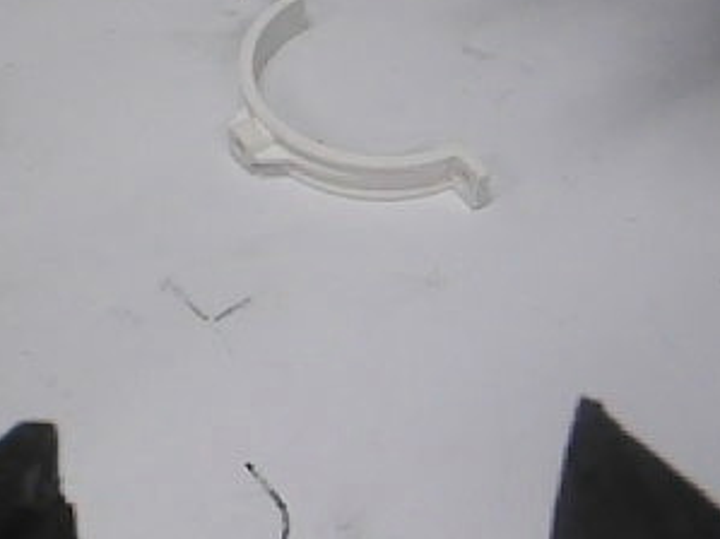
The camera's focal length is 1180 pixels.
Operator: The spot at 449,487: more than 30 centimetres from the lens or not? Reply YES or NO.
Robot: YES
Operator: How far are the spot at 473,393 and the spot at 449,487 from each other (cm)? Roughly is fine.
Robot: The distance is about 4 centimetres.
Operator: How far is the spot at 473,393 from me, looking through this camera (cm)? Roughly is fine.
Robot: It's roughly 43 centimetres from the lens.
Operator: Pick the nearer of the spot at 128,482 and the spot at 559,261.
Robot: Looks like the spot at 128,482.
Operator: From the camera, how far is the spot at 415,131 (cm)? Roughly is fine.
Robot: I'd say 51 centimetres.
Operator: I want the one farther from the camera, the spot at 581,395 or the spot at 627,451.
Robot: That's the spot at 581,395.
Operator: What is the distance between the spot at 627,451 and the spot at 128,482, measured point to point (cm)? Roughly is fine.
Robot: Approximately 31 centimetres.
